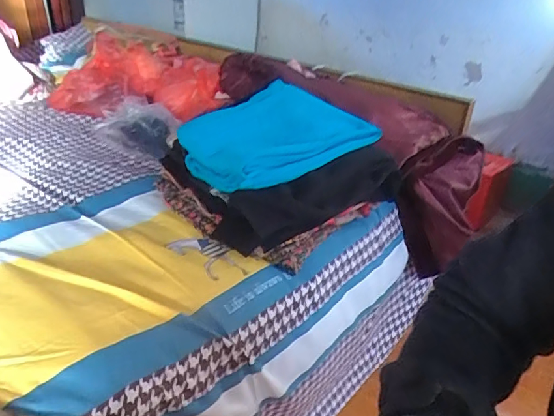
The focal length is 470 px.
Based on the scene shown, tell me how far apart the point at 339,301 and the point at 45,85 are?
3.393ft

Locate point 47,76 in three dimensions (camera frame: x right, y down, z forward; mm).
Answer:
(-672, -384, 1366)

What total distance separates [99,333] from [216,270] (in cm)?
20.7

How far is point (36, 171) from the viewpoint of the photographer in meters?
0.970

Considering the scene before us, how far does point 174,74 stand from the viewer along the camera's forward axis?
1.333 metres

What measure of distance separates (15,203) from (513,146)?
1756mm

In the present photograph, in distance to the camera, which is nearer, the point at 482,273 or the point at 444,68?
the point at 482,273

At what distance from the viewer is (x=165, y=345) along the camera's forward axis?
0.616m

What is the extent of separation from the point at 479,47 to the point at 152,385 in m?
1.791

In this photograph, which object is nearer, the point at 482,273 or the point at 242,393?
the point at 482,273

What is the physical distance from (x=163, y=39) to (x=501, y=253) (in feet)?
4.190

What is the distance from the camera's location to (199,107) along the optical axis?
133.8 cm

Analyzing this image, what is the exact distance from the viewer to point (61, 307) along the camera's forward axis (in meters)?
0.610

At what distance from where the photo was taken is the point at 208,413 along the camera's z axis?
61.3 centimetres

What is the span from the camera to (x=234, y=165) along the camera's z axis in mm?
778

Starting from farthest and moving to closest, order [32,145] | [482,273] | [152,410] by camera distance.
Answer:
[32,145]
[152,410]
[482,273]

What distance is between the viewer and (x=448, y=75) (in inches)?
75.36

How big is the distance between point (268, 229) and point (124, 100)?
76.0 cm

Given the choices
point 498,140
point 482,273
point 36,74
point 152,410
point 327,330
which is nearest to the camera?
point 482,273

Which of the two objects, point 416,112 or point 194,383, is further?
point 416,112

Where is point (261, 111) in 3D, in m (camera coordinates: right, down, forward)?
(-0.029, -0.186, 0.897)

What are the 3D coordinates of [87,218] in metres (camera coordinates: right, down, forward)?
(-0.332, 0.019, 0.816)

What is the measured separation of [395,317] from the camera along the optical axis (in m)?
1.122
